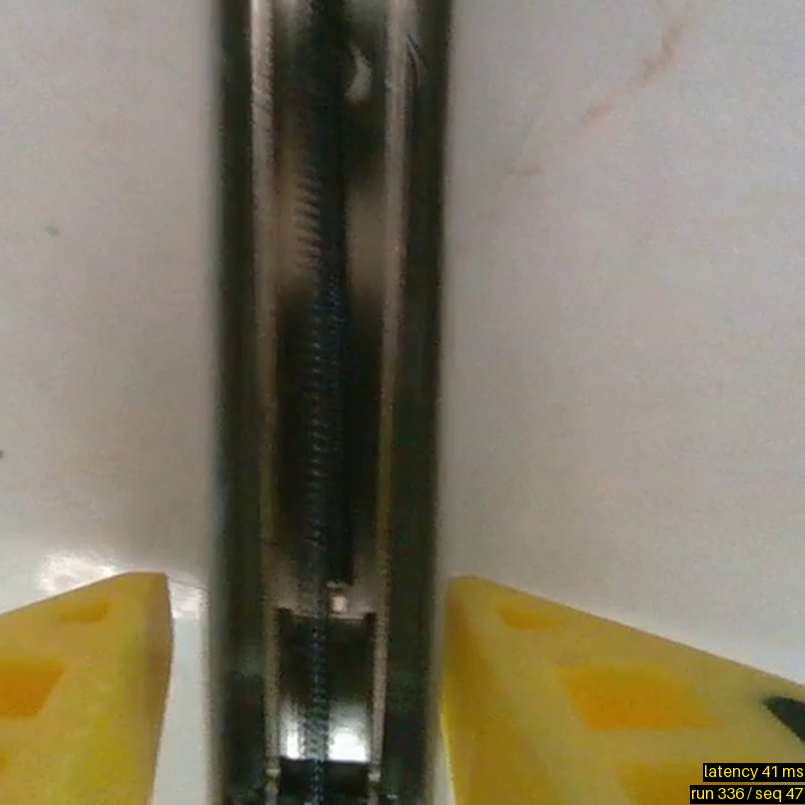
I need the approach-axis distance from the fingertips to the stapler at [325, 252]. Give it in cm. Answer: 0.9
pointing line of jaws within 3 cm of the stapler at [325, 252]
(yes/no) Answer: No.
